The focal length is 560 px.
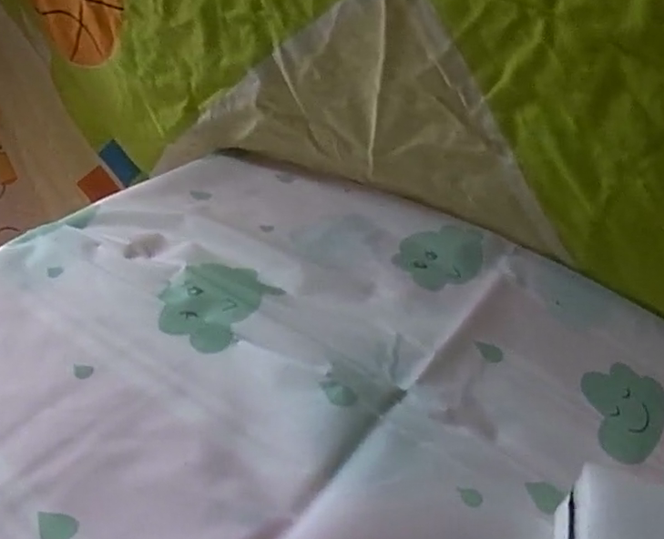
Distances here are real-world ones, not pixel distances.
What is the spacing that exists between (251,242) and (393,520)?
166mm

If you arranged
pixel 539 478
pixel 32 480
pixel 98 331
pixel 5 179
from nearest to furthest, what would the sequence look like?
1. pixel 32 480
2. pixel 539 478
3. pixel 98 331
4. pixel 5 179

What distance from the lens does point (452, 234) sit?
0.312 m

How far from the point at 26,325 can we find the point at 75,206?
0.347m

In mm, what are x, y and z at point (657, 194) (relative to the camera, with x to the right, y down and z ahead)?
(153, -45, 229)

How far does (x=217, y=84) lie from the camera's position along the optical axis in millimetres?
331

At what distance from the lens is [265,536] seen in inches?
5.50

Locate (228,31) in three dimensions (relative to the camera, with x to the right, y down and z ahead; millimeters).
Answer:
(-52, -143, 304)

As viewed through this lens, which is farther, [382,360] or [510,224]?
[510,224]

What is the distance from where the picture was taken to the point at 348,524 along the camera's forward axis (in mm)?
147

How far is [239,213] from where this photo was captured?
1.006ft

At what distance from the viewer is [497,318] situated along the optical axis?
0.836 ft

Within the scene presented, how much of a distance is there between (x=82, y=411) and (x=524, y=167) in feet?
0.748

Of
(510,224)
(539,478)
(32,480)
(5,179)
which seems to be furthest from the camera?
(5,179)

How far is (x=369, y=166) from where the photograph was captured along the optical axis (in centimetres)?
32.2

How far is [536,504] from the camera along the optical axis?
6.43 inches

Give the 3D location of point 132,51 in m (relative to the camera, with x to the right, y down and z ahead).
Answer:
(-0.124, -0.156, 0.345)

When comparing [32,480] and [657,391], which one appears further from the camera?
[657,391]

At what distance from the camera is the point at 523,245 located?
0.987ft

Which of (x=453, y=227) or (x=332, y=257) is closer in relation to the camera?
(x=332, y=257)

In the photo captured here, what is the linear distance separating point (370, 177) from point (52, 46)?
0.282m

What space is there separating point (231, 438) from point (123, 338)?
0.068 m

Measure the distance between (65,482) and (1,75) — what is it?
1.608 feet
